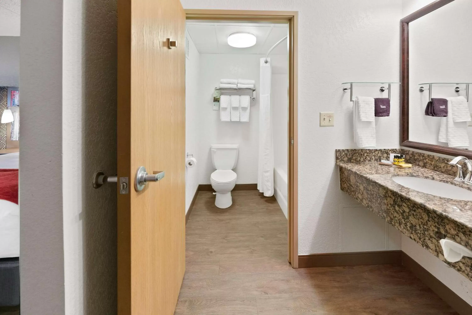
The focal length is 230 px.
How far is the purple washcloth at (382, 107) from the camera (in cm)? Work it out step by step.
Edges: (382, 97), (382, 116)
Real size ≈ 13.9 cm
Apparent size = 116 - 97 = 19 px
Distance = focal length × real size / apparent size = 230 × 13.9 / 19 = 168.3 cm
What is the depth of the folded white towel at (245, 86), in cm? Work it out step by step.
Edges: (236, 85), (254, 86)
Real size ≈ 26.8 cm
Apparent size = √((254 - 236)² + (86 - 85)²) = 18 px
Distance = focal length × real size / apparent size = 230 × 26.8 / 18 = 342.4 cm
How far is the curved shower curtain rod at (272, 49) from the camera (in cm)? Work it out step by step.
Edges: (286, 35), (264, 63)
Real size ≈ 40.2 cm
Apparent size = √((286 - 264)² + (63 - 35)²) = 36 px
Distance = focal length × real size / apparent size = 230 × 40.2 / 36 = 256.8 cm
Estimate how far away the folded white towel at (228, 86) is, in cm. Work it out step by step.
Edges: (219, 86), (237, 86)
Real size ≈ 26.3 cm
Apparent size = 237 - 219 = 18 px
Distance = focal length × real size / apparent size = 230 × 26.3 / 18 = 336.1 cm
